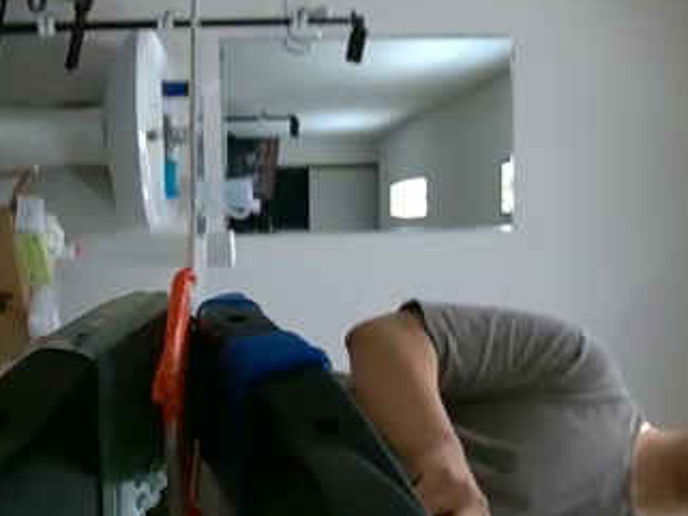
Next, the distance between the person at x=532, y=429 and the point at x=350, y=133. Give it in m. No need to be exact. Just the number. 1.7
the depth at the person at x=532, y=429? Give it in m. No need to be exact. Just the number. 1.1
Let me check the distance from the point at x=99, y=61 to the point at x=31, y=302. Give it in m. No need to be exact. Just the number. 0.7
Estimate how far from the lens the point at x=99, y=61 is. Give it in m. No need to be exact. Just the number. 2.3
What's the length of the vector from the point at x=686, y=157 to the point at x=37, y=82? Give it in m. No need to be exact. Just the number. 1.9
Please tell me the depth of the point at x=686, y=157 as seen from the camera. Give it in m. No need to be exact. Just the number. 2.6
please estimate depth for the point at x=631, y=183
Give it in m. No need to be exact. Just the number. 2.6
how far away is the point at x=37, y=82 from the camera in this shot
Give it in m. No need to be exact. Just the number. 2.3
